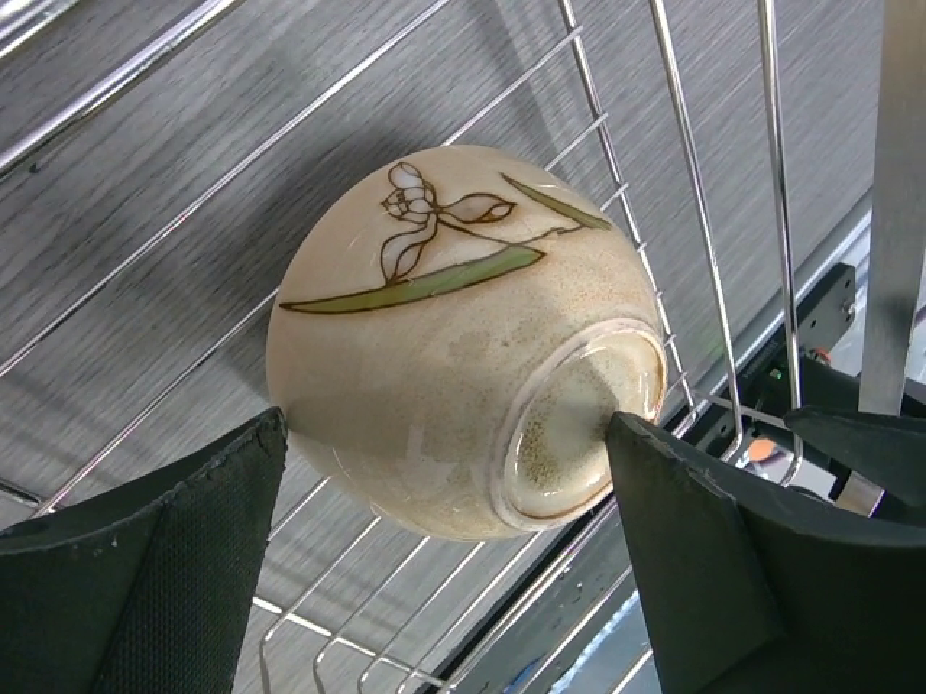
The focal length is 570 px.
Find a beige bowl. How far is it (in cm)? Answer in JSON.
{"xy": [465, 321], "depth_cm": 11.7}
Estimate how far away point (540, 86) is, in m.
0.196
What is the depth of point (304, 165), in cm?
16.3
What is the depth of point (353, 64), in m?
0.158
